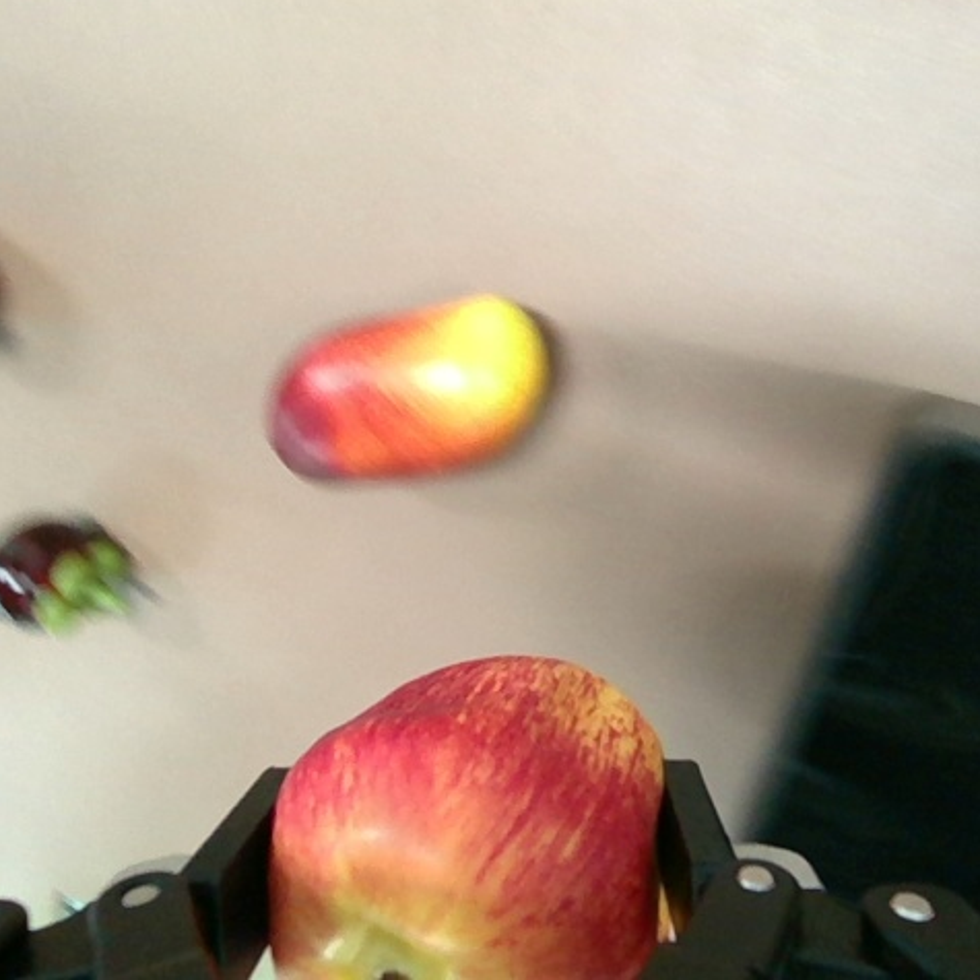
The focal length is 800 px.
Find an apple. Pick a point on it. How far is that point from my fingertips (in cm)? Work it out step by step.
Where the fingertips would meet: pixel (482, 796), depth ≈ 16.4 cm
Apple: pixel (465, 834), depth ≈ 11.4 cm
Forward = object depth − fingertip depth = 11.4 − 16.4 = -5.0 cm
Right of the fingertips ≈ 0.1 cm
Down from the fingertips ≈ -1.4 cm
Total distance = √(forward² + right² + down²) = √((-5.0)² + 0.1² + (-1.4)²) = 5.2 cm
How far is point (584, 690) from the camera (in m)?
0.148
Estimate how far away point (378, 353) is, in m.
0.289
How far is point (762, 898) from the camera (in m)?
0.106
